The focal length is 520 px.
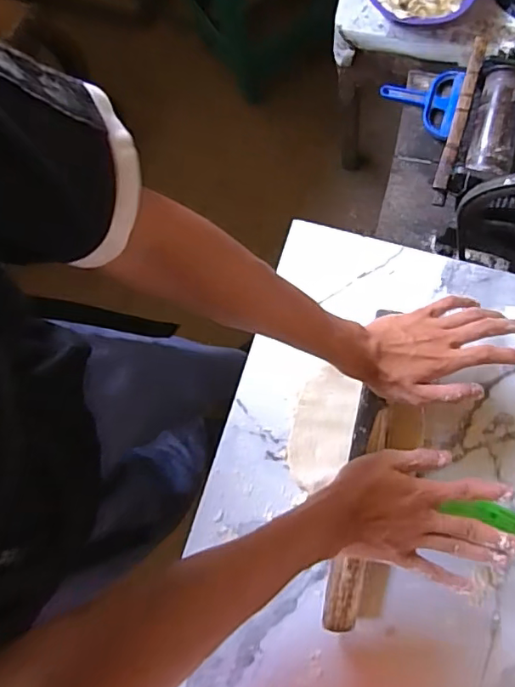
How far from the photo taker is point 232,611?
39.9cm

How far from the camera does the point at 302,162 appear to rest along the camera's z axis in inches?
61.15

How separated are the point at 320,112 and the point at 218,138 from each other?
344 mm

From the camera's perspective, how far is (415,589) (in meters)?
0.53

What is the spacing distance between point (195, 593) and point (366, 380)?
0.23 m

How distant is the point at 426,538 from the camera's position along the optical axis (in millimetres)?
495

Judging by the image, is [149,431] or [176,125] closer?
[149,431]

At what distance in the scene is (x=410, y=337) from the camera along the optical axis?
498 millimetres

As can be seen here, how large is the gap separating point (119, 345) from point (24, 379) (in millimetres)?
153

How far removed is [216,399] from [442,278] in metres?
0.42

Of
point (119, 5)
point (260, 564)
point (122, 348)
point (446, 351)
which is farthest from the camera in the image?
point (119, 5)

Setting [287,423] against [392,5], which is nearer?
[287,423]

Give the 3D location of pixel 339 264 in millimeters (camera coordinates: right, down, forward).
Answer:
(102, -99, 602)

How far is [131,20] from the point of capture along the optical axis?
5.213 ft

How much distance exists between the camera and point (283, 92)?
150.8 centimetres

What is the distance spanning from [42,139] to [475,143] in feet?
1.67

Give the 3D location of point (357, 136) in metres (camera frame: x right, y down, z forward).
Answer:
(0.299, -0.618, 1.436)

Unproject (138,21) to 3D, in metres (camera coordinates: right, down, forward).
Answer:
(-0.350, -0.998, 1.582)

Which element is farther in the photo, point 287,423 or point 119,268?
point 287,423

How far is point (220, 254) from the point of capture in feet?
1.27

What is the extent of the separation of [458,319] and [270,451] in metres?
0.24

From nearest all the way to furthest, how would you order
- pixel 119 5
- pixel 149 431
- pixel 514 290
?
1. pixel 514 290
2. pixel 149 431
3. pixel 119 5

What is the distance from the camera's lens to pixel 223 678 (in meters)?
0.56
